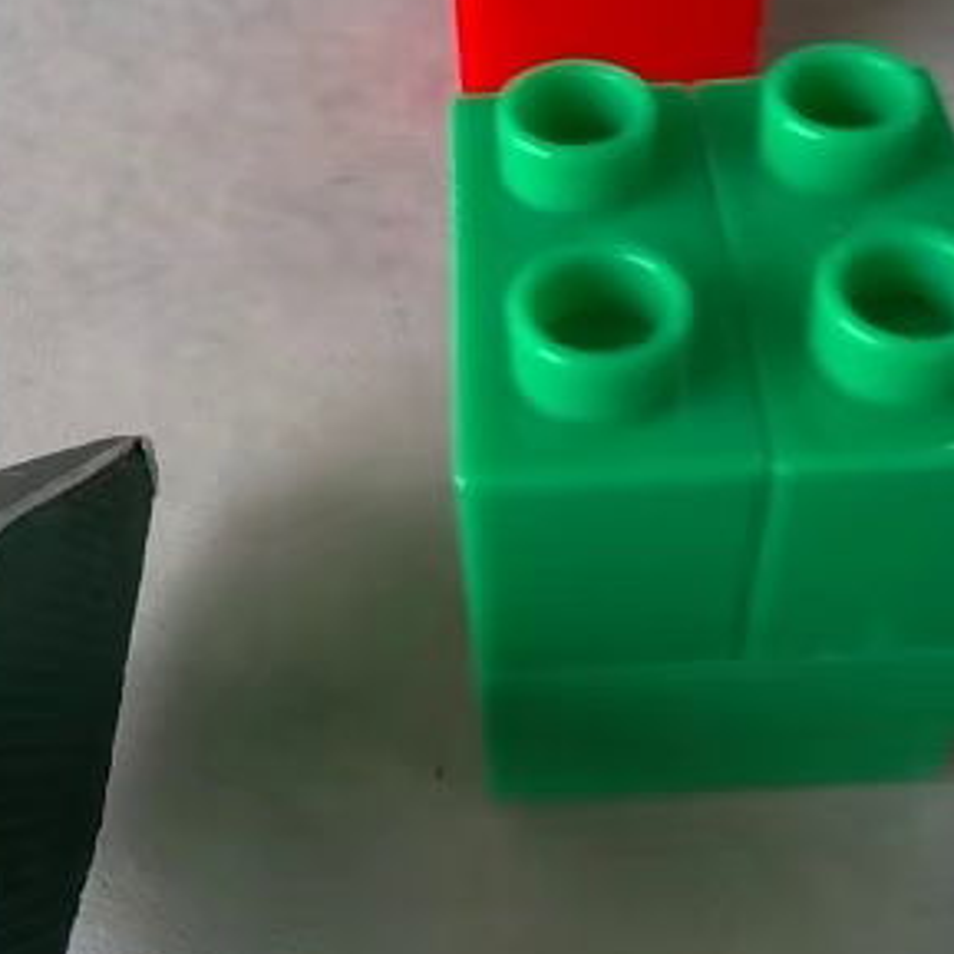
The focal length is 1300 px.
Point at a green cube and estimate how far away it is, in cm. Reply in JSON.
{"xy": [770, 443], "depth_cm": 6.8}
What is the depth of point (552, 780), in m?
0.089
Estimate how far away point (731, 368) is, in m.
0.072
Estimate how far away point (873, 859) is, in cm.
8.7
